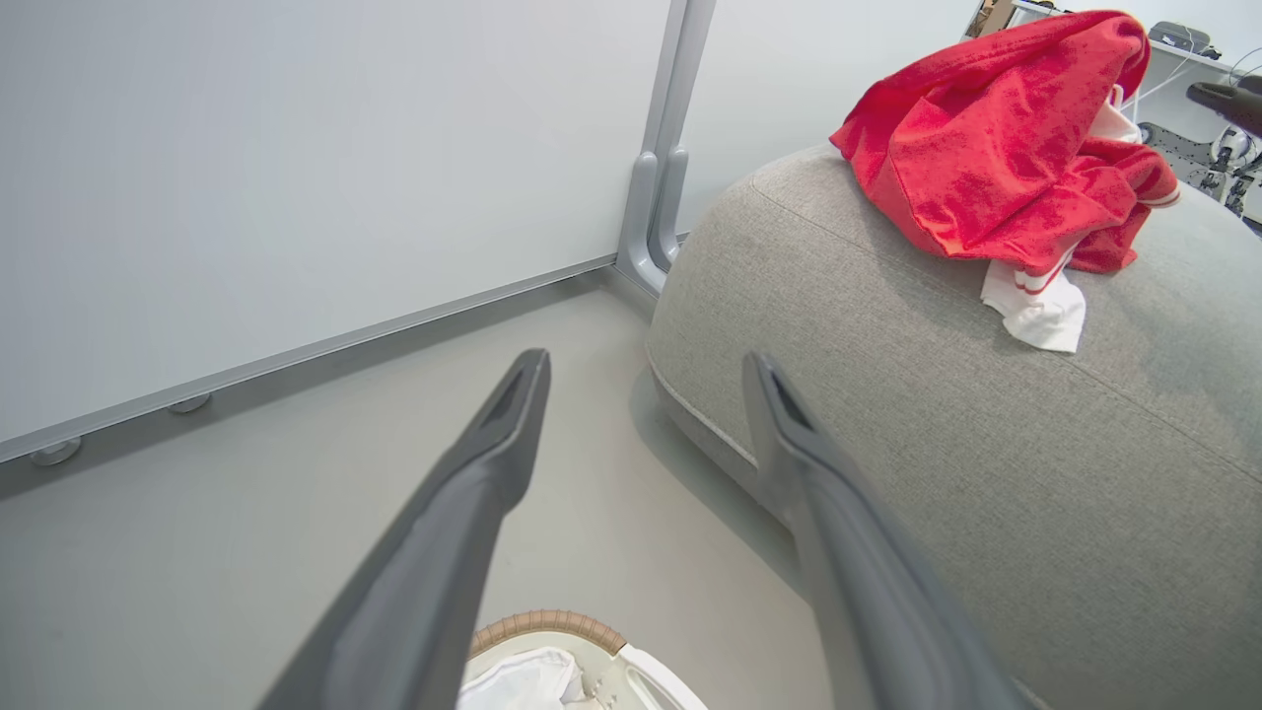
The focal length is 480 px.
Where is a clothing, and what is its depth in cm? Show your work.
Position in the image: (986, 168)
Endpoints: (939, 256), (1146, 35)
Size in the image = sqrt((1146 - 939)^2 + (256 - 35)^2) = 303 px
True size ≈ 18.3 cm
Distance from the camera = focal length * true size / size in the image = 480 * 18.3 / 303 = 29.0 cm
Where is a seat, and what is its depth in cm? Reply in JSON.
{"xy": [986, 493], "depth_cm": 31.2}
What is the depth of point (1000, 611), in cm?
32.7
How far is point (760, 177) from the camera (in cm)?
43.0
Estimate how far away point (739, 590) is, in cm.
47.0
